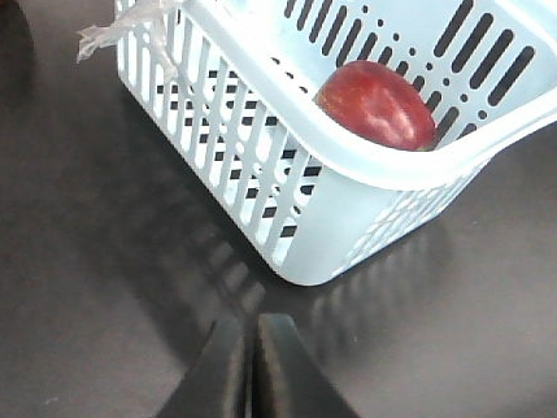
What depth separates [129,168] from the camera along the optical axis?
415 millimetres

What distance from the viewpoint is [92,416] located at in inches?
12.43

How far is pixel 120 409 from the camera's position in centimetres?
32.1

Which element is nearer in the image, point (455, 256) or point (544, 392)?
point (544, 392)

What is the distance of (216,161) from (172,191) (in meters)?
0.040

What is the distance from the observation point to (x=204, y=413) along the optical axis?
0.082 metres

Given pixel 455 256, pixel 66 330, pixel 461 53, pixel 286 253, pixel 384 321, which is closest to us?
pixel 66 330

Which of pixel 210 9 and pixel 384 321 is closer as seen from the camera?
pixel 210 9

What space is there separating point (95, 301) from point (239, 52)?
0.162 m

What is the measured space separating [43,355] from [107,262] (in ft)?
0.210

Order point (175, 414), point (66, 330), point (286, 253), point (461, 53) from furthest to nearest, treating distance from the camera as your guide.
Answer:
point (461, 53) → point (286, 253) → point (66, 330) → point (175, 414)

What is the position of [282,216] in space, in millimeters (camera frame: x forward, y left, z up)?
(344, -2, -4)

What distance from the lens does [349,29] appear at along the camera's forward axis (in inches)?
18.60

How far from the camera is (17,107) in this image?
422 mm

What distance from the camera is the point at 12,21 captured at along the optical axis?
46.9 cm

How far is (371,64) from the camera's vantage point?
42.4 centimetres

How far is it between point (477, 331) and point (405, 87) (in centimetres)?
16.0

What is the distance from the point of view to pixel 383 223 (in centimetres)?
34.6

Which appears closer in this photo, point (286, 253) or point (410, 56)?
point (286, 253)

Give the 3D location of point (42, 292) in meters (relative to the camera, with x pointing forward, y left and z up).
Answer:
(0.348, 0.129, -0.046)

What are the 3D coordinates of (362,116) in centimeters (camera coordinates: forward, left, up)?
(40.2, -5.3, 5.8)

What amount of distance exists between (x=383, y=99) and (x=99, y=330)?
0.218 m

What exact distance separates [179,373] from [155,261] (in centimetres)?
7.0
